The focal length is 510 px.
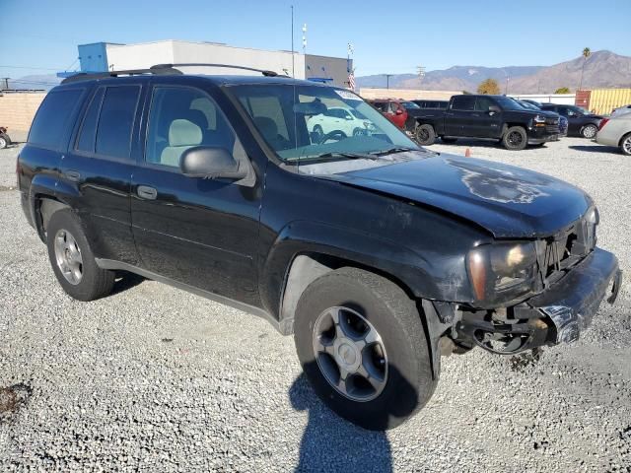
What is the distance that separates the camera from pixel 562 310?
8.27 ft

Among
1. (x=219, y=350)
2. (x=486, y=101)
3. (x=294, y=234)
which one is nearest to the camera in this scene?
(x=294, y=234)

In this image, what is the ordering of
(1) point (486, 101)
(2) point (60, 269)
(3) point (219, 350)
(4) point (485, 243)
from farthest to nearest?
(1) point (486, 101), (2) point (60, 269), (3) point (219, 350), (4) point (485, 243)

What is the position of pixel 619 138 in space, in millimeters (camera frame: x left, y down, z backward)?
(-9041, -2916, -15117)

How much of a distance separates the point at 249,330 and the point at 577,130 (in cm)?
2220

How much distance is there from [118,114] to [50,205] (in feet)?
4.42

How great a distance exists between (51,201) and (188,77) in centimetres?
200

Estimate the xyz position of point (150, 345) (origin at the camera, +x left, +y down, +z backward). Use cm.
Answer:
(125, 82, -384)

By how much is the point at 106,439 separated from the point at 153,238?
140cm

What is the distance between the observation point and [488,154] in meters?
15.9

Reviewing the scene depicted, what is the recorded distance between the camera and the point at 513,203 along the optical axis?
2707 mm

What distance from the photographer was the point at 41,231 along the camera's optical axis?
488 centimetres

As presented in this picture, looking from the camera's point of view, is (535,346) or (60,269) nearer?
(535,346)

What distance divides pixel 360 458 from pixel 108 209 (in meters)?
2.61

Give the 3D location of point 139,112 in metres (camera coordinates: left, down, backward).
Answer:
(1.29, -0.91, -3.73)

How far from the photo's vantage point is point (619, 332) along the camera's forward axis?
3.87m

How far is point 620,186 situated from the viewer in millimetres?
10102

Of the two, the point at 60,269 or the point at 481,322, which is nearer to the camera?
the point at 481,322

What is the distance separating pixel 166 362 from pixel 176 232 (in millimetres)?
938

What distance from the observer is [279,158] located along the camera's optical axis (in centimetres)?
306

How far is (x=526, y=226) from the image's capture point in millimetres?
2514

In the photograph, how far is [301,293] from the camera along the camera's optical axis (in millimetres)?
3115

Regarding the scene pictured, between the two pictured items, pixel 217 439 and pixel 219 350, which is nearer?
pixel 217 439
